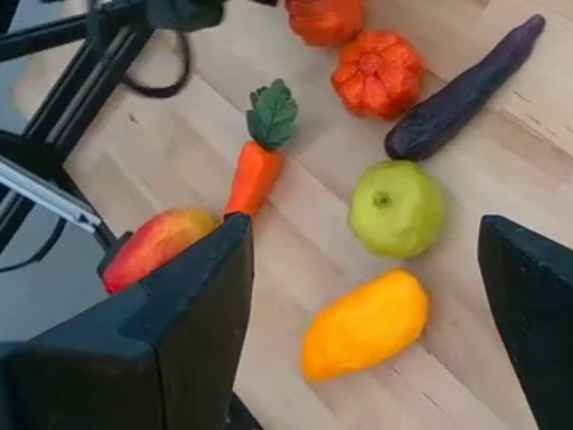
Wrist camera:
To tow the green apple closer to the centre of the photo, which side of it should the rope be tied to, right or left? left
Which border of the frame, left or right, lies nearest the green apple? right
